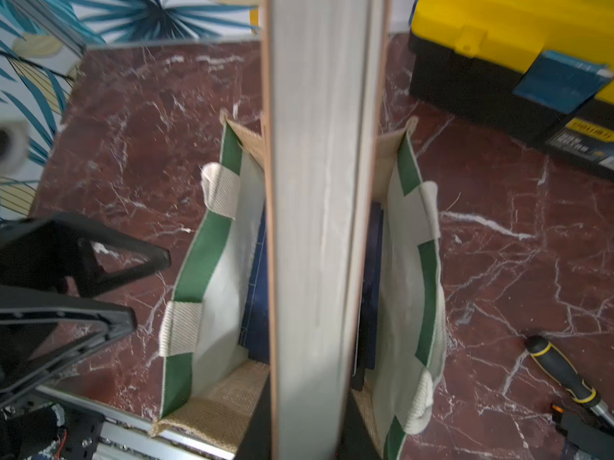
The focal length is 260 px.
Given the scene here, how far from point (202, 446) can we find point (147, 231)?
363 mm

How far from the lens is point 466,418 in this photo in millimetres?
352

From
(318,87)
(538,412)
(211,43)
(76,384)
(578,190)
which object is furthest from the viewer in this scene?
(211,43)

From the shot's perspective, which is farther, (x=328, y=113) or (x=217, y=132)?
(x=217, y=132)

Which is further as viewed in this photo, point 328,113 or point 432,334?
point 432,334

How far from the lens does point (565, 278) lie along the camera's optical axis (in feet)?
1.186

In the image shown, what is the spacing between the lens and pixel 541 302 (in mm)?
361

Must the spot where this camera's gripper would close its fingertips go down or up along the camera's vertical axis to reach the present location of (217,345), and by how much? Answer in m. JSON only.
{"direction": "down", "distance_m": 0.058}

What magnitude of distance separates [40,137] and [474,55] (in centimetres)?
93.2

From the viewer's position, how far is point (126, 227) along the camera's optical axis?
519mm

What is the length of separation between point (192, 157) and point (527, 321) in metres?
0.615

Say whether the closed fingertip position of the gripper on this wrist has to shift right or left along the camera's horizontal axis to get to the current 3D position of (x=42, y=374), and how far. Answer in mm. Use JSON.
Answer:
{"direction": "left", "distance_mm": 143}

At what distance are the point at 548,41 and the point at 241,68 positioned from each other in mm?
494

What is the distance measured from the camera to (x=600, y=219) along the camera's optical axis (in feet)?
1.202

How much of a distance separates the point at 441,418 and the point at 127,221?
0.626 metres

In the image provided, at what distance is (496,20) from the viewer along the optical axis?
27.9 centimetres

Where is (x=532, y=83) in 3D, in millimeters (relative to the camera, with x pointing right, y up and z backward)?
(262, 159, -301)

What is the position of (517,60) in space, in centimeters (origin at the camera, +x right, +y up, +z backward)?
(23.7, 17.8, -29.0)

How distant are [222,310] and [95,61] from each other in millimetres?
750

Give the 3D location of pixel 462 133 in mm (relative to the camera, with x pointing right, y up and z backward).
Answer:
(255, 148, -426)

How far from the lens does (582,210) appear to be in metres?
0.373

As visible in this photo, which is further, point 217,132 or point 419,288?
point 217,132

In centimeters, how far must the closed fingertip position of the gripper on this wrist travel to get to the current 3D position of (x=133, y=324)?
11.2

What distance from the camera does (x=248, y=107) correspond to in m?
0.517

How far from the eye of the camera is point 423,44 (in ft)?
1.105

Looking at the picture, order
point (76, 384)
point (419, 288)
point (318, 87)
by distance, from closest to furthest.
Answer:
point (318, 87), point (419, 288), point (76, 384)

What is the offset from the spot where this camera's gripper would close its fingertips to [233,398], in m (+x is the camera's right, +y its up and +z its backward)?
(-0.065, -0.090, -0.136)
